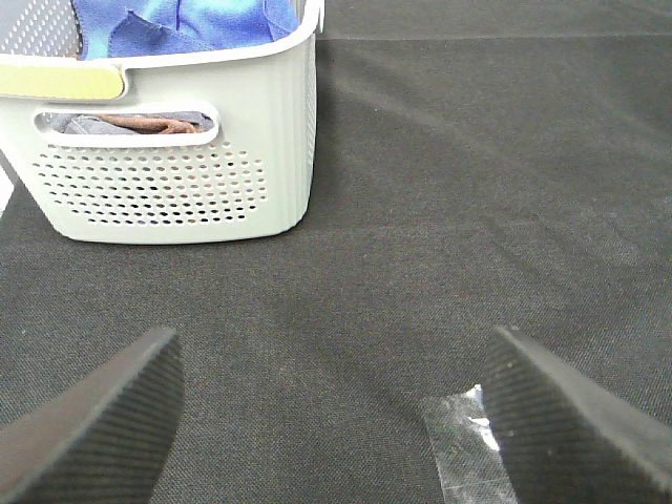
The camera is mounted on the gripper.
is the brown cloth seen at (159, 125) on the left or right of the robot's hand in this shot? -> Left
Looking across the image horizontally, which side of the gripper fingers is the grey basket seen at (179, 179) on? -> Left
